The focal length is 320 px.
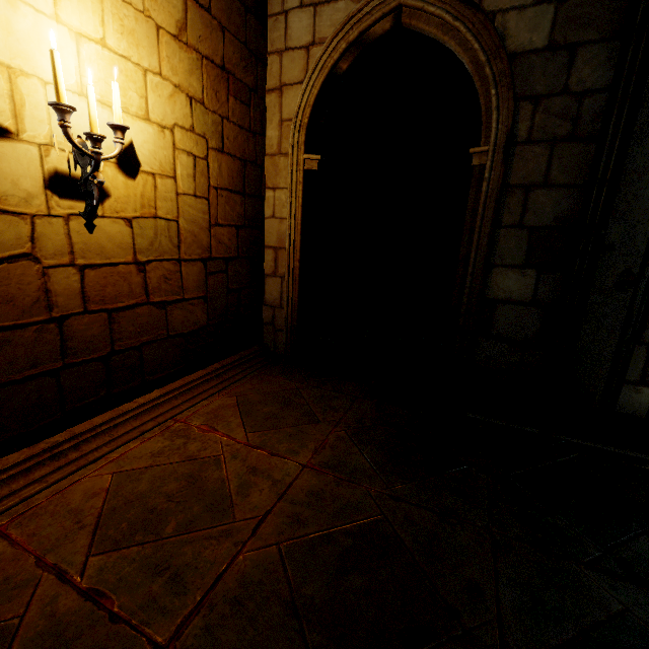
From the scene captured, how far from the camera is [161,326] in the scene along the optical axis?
2.94m

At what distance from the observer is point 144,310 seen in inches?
108

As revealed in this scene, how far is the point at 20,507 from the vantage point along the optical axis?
6.24 ft

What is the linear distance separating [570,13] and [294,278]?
11.1ft

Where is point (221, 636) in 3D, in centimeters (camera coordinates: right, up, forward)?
(-43, -130, 135)

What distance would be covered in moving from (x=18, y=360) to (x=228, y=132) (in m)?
2.71

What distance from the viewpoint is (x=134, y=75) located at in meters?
2.38

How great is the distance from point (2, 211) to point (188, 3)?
2.29 metres

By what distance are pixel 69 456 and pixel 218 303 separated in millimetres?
1860

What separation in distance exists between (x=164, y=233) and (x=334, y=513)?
2.56 metres

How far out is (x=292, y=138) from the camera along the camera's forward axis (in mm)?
3701

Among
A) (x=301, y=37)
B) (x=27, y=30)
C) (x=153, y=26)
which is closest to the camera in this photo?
(x=27, y=30)

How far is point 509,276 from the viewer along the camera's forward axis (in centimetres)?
316

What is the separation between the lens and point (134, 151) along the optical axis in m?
2.45

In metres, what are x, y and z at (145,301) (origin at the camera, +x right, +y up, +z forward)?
(-1.52, 0.19, 2.75)

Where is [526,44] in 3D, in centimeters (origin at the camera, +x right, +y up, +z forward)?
(172, 238, 276)

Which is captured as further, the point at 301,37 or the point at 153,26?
the point at 301,37

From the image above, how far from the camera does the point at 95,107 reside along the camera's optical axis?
2025 mm

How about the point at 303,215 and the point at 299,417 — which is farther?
the point at 303,215

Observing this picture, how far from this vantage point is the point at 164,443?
2553 millimetres

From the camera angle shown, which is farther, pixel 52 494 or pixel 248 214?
pixel 248 214

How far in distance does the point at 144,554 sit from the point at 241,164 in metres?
3.51

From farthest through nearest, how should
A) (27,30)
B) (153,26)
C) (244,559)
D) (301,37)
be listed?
(301,37)
(153,26)
(27,30)
(244,559)
